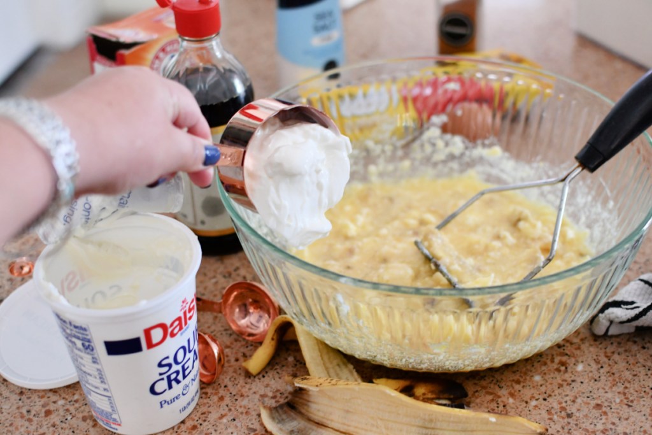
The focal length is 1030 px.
> What's the distance to the copper measuring cup from the camera position (meters)?
0.620 m
> What's the distance to the copper measuring spoon at pixel (244, 309) from the camera position (meters)?
0.733 m
> What's the distance to the banana peel at pixel (309, 350) from the camera position (meters)?
0.690 m
> What's the distance to the orange cardboard box from the camera position (meters)?
0.832 m
